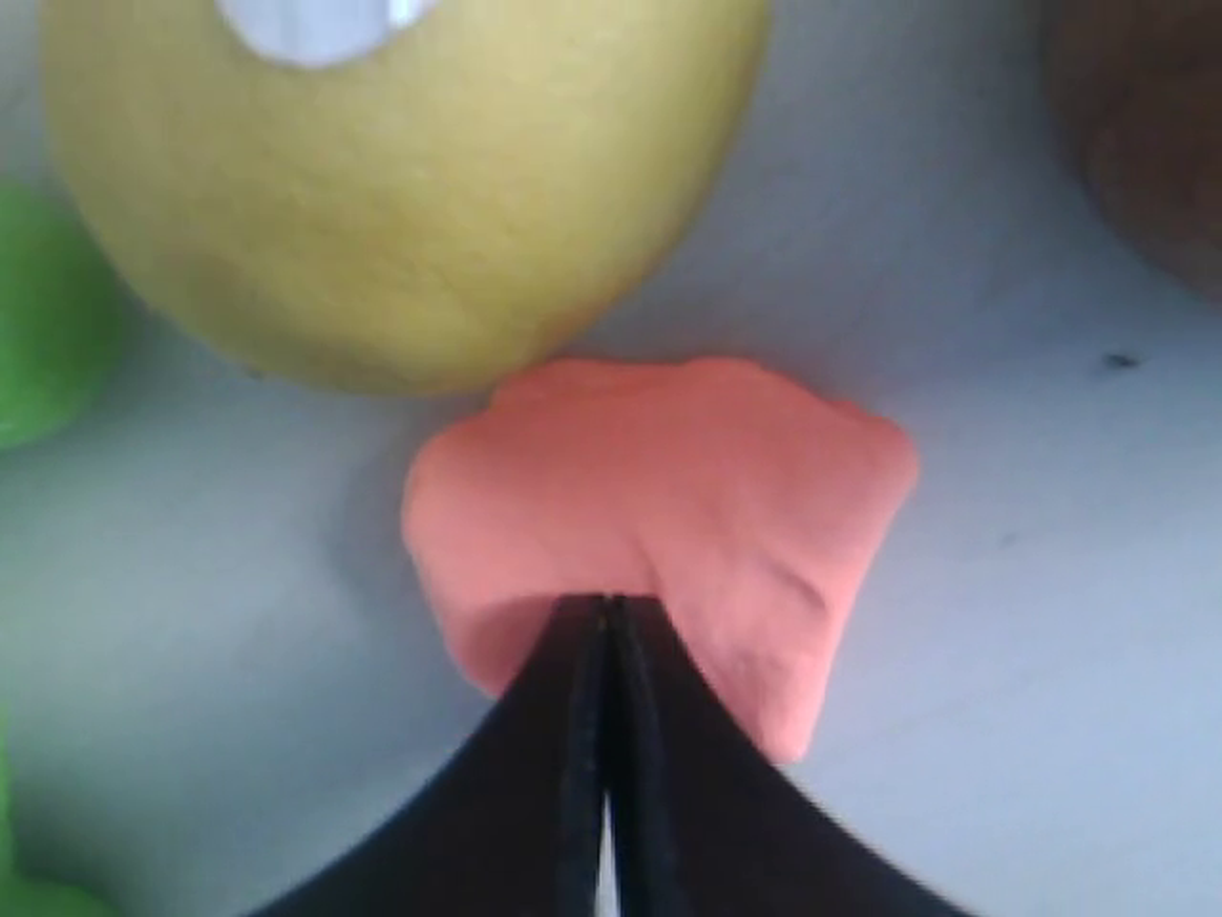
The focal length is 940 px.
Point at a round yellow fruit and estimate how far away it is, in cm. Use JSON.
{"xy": [401, 172], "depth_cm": 6.7}
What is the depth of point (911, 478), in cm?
12.4
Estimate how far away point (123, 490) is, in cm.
13.3
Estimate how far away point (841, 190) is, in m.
0.123
